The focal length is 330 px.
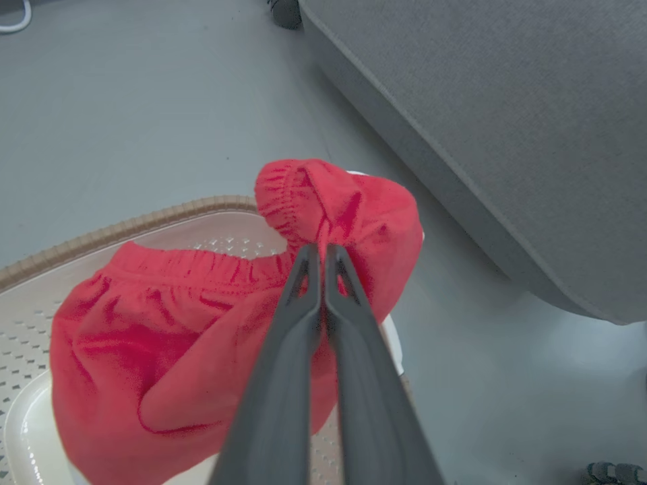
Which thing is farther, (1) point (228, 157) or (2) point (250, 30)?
(2) point (250, 30)

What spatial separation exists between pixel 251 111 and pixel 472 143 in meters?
0.307

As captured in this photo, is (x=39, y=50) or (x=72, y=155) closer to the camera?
(x=72, y=155)

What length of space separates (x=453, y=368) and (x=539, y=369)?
12.9cm

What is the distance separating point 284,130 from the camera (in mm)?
472

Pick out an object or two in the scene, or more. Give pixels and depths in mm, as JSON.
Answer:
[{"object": "clothing", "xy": [171, 337], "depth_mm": 160}, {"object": "basket", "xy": [70, 246], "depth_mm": 202}]

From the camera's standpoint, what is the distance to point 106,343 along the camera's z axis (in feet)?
0.556

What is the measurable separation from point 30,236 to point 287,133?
1.064 feet

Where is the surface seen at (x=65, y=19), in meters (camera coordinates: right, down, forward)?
(-0.368, -0.319, 0.449)

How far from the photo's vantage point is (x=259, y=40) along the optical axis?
0.525m

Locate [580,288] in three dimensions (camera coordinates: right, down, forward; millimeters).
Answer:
(255, 46, 314)

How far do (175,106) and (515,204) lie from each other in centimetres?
43.7

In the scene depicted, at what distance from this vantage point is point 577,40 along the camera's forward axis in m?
0.218

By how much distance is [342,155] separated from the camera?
47.9 cm

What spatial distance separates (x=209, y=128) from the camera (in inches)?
17.44

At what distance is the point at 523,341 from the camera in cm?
43.2

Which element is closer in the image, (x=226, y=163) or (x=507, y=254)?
(x=507, y=254)

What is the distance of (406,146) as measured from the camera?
40.3 cm
